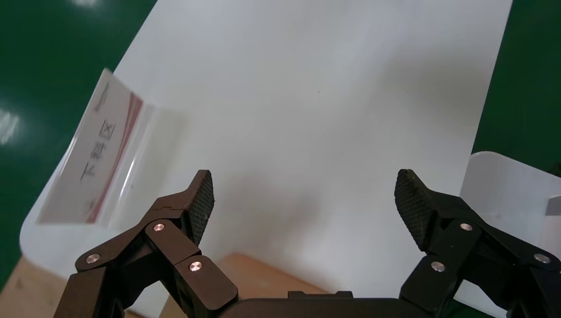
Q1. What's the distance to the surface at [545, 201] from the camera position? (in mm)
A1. approx. 772 mm

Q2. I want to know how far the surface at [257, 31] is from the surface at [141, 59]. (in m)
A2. approx. 0.180 m

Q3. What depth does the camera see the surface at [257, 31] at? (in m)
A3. approx. 0.450 m

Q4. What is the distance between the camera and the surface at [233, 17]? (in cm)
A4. approx. 44.9 cm

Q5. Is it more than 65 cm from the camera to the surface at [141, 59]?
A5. no

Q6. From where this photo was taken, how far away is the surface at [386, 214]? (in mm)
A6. approx. 432 mm

